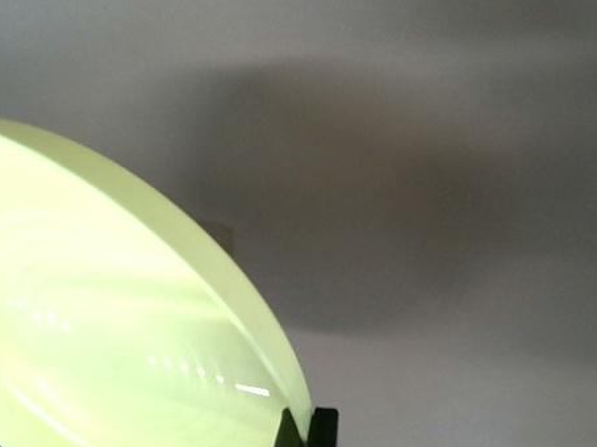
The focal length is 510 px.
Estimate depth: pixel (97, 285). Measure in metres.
0.168 metres
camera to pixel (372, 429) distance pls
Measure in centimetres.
40.1 centimetres
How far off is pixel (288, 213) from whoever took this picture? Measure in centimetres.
33.7 centimetres
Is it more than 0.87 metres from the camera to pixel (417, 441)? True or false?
false
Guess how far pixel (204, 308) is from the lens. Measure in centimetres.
15.1 centimetres
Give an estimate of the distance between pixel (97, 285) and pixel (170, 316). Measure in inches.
1.1 inches
